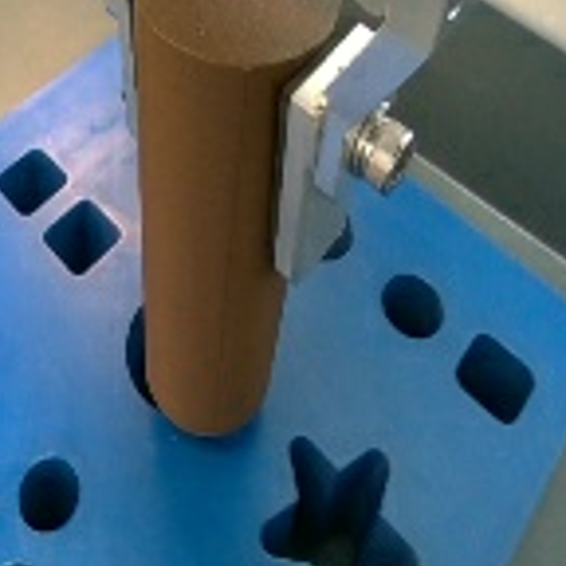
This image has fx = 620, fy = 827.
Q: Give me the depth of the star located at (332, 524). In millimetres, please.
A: 223 millimetres
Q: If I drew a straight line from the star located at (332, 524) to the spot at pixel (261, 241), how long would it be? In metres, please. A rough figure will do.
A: 0.12 metres
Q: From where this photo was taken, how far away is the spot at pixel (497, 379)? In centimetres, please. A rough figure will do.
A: 23 centimetres
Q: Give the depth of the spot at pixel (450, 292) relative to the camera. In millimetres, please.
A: 234 millimetres
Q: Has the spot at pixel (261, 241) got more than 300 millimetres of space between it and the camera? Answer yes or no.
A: no
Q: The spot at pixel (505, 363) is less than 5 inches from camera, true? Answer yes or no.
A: no
